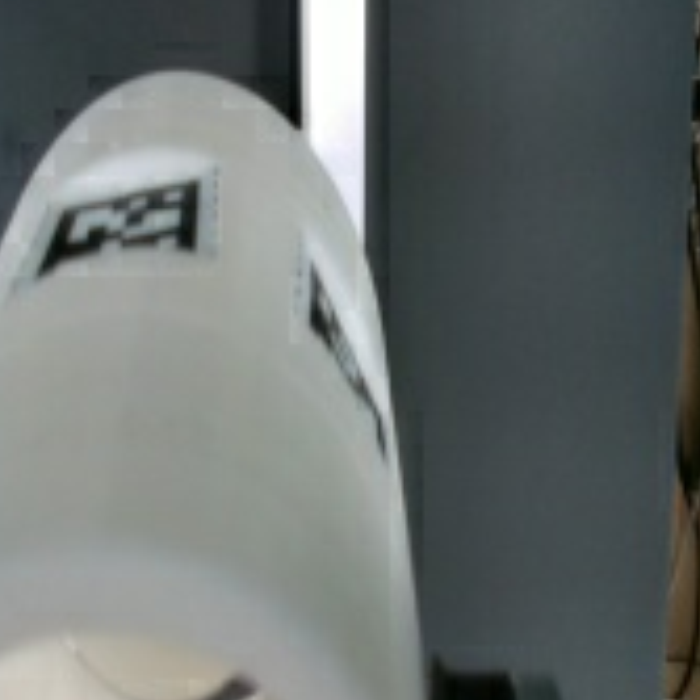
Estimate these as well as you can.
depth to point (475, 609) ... 303 mm
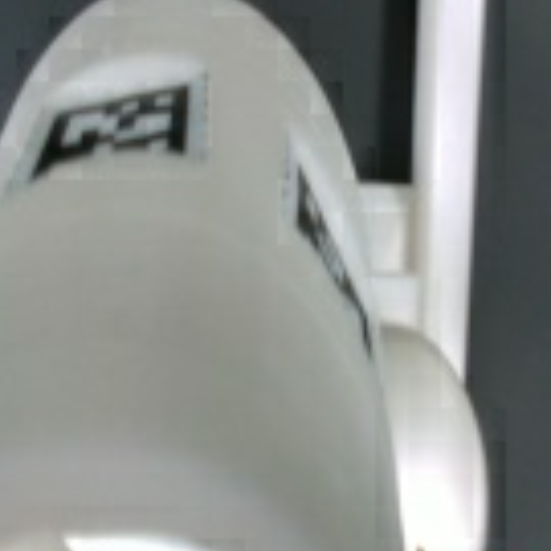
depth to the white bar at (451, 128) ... 281 mm
